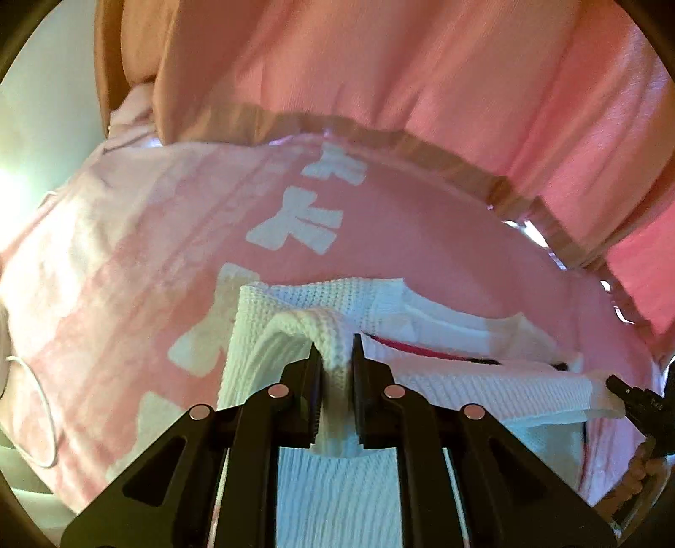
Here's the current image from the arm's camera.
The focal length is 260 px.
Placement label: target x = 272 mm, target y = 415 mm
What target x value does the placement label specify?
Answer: The placement label specifies a target x value of 272 mm.
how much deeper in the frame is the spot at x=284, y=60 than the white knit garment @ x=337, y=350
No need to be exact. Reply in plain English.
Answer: The gap is 6 inches.
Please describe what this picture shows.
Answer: A dark gripper is positioned over a partly folded white knit garment on a pink bow-patterned fabric, with pink curtains behind it and another dark device held by a hand at the right edge.
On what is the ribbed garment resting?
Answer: The ribbed garment is resting on a pink surface patterned with white bow shapes.
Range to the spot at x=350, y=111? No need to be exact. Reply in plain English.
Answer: I'd say 13 inches.
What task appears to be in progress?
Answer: Folding a garment
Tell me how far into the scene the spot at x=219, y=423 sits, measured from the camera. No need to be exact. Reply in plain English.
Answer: I'd estimate 3 inches.
